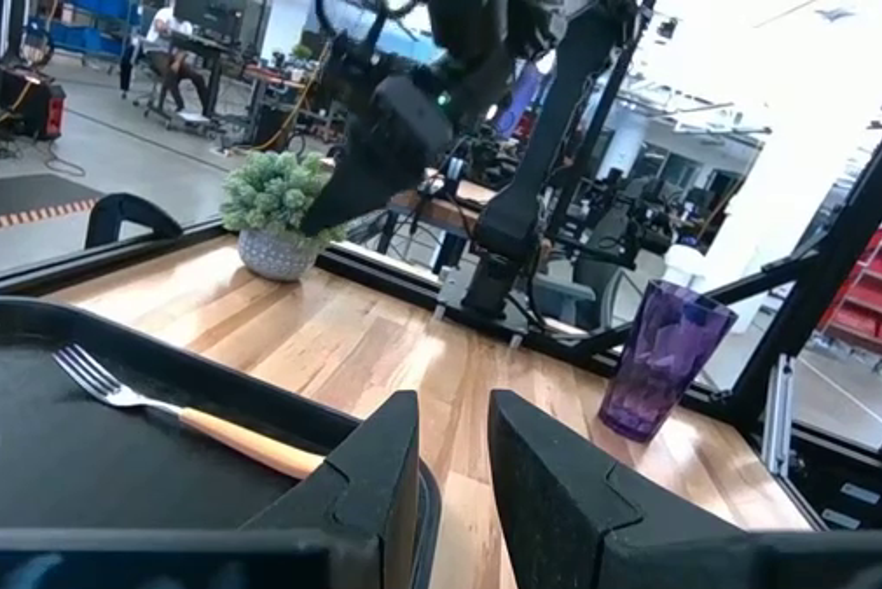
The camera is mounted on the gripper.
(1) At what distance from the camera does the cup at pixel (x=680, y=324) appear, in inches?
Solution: 21.3
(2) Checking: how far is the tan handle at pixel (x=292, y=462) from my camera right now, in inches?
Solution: 14.2
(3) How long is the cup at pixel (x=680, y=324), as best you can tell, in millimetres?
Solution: 165
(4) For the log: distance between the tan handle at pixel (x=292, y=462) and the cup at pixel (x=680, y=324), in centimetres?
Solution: 39.0
